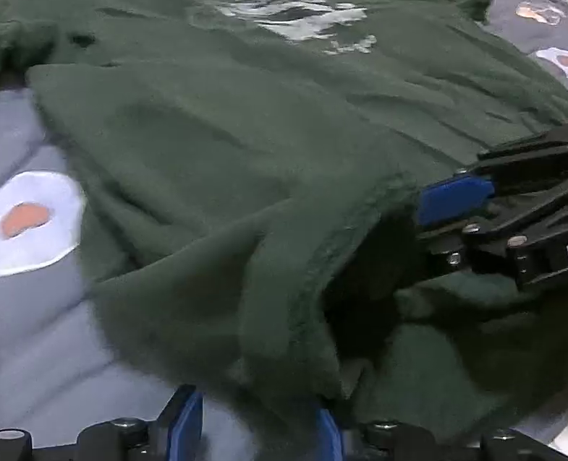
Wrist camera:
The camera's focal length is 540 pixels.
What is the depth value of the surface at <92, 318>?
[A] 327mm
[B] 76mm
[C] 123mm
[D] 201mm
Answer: [D]
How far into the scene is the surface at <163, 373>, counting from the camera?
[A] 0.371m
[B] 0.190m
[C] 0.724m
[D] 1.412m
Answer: [B]
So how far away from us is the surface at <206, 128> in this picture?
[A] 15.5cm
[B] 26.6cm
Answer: [B]
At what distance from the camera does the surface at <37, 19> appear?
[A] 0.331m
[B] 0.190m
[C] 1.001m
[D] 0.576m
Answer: [A]
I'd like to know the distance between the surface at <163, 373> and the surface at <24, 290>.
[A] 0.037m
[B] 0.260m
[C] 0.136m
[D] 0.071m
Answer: [D]
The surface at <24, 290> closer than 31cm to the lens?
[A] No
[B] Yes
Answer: [B]
